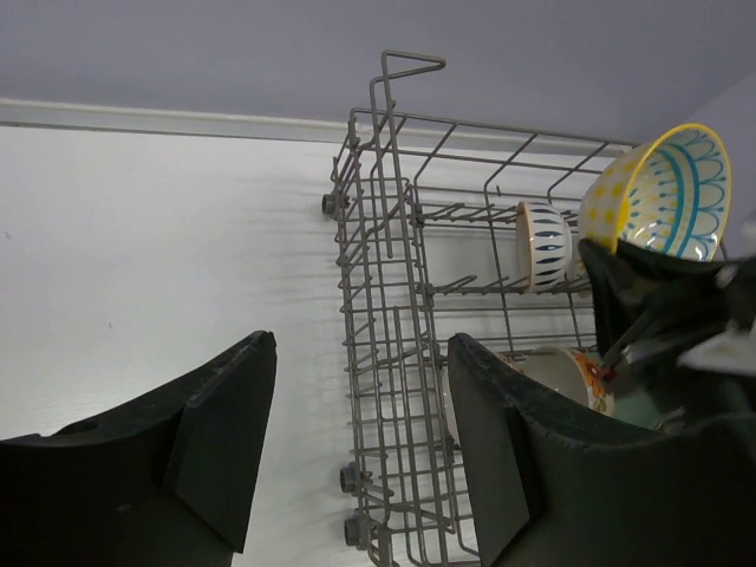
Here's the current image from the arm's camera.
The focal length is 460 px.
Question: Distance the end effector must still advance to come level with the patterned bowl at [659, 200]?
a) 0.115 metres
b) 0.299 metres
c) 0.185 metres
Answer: c

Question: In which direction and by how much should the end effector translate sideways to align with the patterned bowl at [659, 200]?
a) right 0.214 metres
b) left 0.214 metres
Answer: a

